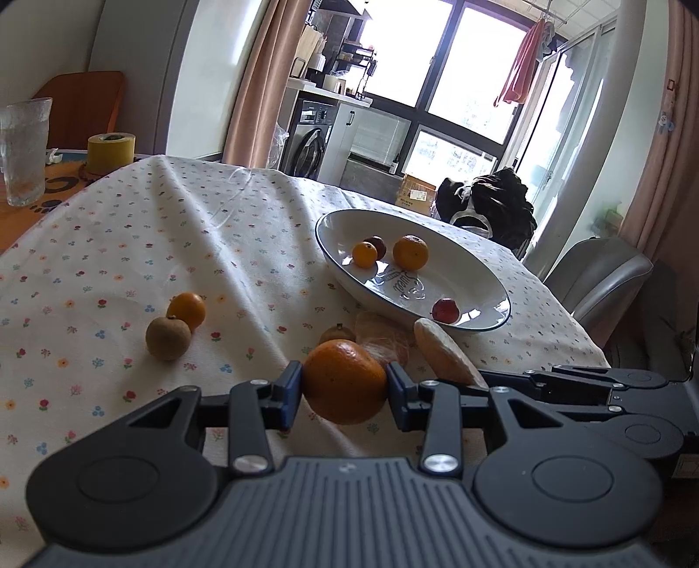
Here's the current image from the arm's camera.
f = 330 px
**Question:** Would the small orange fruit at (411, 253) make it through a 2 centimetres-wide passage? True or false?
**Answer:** False

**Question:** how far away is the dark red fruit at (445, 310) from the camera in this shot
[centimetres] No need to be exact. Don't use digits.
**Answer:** Twenty-eight centimetres

